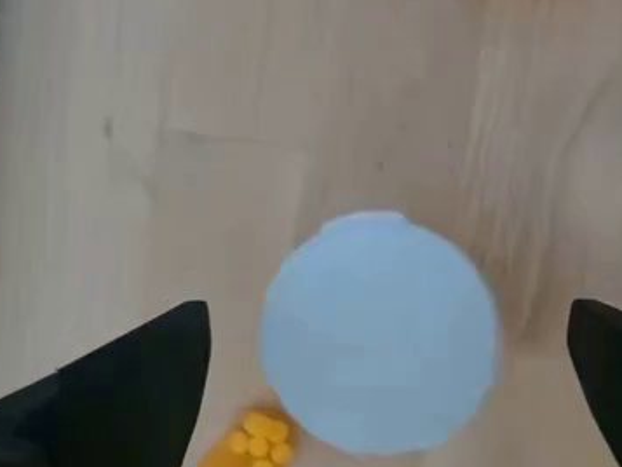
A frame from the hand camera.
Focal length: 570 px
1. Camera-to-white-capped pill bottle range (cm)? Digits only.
10.2
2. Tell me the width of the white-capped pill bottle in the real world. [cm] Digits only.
4.4
